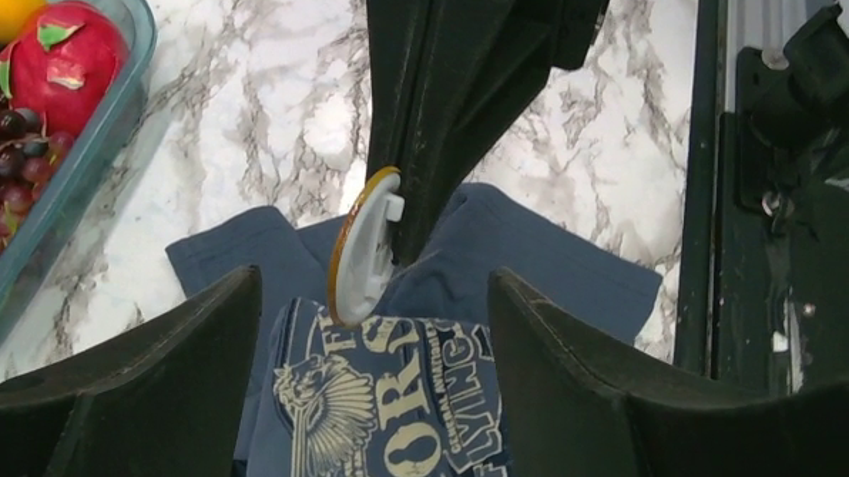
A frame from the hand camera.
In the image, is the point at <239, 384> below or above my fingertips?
below
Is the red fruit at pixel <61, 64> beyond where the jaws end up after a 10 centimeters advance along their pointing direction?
yep
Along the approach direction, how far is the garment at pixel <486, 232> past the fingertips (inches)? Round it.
8
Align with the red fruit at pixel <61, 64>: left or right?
left
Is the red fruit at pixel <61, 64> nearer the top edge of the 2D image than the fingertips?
yep
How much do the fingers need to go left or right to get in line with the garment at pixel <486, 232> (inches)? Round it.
right by 3
